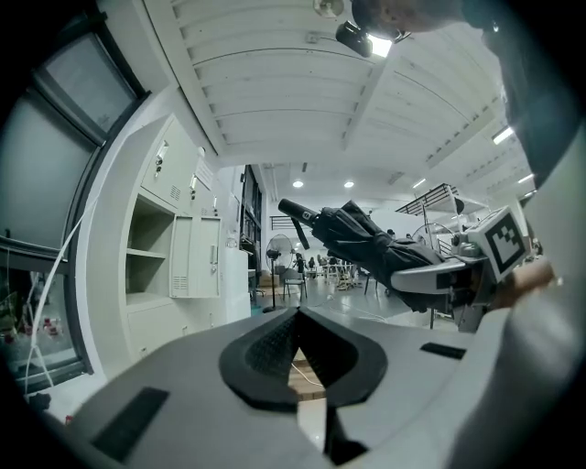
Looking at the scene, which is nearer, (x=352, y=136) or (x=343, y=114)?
(x=343, y=114)

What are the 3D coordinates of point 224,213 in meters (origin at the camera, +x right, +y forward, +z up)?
(-0.636, 1.185, 0.197)

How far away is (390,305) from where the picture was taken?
2260 mm

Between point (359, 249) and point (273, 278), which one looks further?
point (273, 278)

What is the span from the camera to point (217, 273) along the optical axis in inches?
24.67

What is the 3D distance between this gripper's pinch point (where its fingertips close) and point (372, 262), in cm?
13.0

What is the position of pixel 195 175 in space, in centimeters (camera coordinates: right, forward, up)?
(-62.3, 72.6, 38.0)

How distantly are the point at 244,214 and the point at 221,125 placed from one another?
2652 millimetres

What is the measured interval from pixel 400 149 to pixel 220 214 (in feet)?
9.334

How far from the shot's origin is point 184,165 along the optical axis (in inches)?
24.08

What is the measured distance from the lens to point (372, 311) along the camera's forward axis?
211.9cm

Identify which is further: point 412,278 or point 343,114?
point 343,114

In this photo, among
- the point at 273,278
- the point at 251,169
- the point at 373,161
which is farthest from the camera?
the point at 251,169

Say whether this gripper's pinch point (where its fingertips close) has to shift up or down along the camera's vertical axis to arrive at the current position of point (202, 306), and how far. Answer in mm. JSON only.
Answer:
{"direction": "down", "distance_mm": 414}

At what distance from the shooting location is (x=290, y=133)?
1.713 m

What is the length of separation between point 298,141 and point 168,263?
215.7cm

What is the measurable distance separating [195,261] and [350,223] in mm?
705

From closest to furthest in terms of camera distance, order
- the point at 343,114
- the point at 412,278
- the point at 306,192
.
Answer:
the point at 412,278 < the point at 343,114 < the point at 306,192

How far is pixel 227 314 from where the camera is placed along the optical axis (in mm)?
1058

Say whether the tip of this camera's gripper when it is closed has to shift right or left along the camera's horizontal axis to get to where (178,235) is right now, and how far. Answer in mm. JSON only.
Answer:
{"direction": "left", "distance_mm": 594}

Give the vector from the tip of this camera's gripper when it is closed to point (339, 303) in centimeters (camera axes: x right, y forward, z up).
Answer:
(95.6, 258.9, -141.0)

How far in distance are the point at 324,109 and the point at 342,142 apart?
2.001 ft

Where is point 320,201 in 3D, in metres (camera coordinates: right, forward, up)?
(1.194, 5.979, 1.483)

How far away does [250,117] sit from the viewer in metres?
1.413

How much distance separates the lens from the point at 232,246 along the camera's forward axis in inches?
51.57

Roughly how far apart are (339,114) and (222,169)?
6.230ft

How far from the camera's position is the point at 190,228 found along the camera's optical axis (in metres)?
0.609
